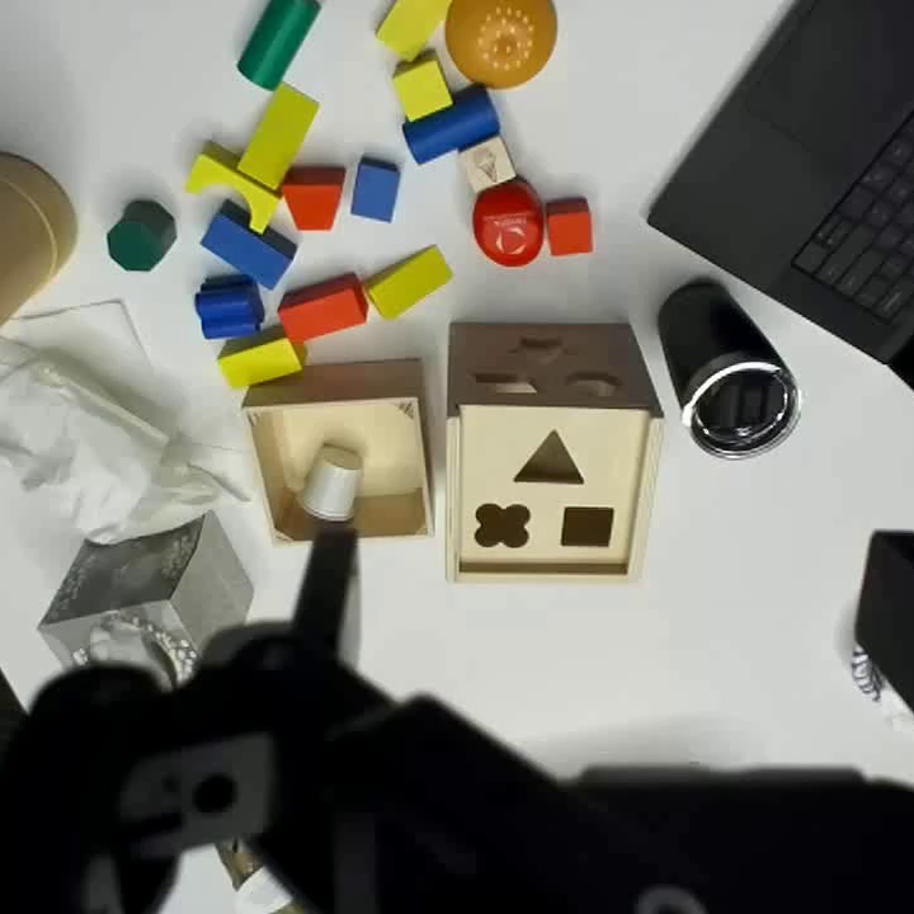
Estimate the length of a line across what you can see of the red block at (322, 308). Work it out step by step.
Real size ~ 6.4 cm
Opposite edges: (281, 322), (364, 295)
Size in the image = sqrt((364 - 281)**2 + (322 - 295)**2) = 87 px
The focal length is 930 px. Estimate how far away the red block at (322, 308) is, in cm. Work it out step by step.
Distance from the camera = focal length * real size / size in the image = 930 * 6.4 / 87 = 68.4 cm
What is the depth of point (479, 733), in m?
0.094
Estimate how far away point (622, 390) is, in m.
0.621
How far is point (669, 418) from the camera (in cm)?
75.4
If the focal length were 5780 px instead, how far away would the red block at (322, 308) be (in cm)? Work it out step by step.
Distance from the camera = focal length * real size / size in the image = 5780 * 6.4 / 87 = 425.2 cm
